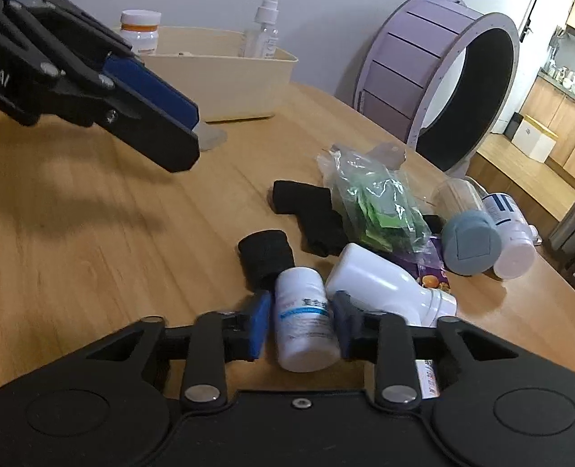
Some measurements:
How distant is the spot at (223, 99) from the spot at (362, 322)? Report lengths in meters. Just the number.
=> 0.260
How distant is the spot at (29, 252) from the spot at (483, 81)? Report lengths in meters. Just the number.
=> 1.765
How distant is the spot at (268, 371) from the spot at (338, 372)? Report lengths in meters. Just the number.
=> 0.037
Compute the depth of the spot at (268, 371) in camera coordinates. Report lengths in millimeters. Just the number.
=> 146
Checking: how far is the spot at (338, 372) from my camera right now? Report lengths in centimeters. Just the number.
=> 15.8
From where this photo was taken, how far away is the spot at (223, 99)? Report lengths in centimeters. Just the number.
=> 29.8
